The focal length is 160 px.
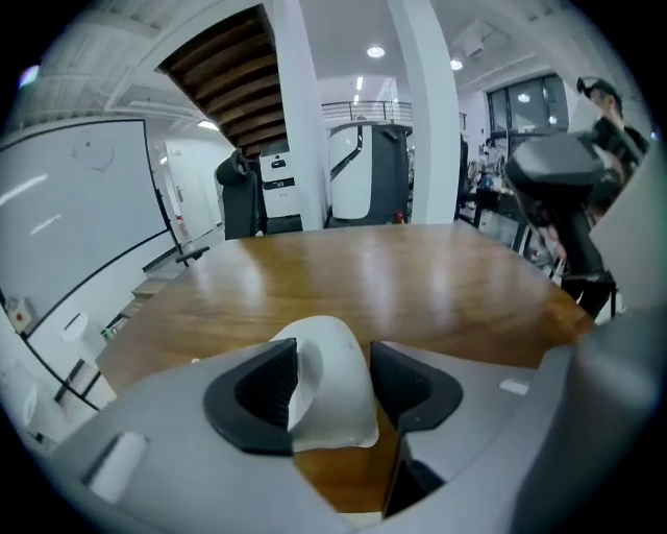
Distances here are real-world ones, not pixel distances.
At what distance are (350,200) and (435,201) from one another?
2.221ft

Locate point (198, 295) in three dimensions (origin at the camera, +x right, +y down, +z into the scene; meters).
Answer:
(-0.293, 0.067, 0.278)

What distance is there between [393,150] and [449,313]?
133.9 cm

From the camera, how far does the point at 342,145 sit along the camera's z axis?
1096 mm

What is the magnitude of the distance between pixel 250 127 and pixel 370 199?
7.576 feet

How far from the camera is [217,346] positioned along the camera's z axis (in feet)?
0.569

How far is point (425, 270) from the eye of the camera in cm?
28.2

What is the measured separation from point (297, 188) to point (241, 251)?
776 mm

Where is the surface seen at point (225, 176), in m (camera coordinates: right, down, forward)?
(-0.598, -0.491, 0.707)

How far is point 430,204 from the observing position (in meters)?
0.847

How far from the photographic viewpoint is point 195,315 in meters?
0.226

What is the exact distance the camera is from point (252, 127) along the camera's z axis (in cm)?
181.5

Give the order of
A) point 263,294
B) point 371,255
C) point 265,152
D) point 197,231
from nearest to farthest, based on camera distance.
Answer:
point 263,294 < point 371,255 < point 265,152 < point 197,231

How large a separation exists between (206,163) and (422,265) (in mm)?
4480

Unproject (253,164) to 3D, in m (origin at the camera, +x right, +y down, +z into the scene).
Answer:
(-1.051, -1.337, 1.746)

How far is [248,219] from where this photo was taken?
0.681 m

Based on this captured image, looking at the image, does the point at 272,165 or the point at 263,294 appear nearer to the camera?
the point at 263,294

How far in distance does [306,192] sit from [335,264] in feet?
3.013

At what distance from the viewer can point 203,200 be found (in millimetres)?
2709

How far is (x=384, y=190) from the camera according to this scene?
3.953ft

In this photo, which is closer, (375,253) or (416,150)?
(375,253)

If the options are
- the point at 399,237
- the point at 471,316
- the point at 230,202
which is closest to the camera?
the point at 471,316

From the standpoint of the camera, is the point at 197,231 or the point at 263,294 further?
the point at 197,231
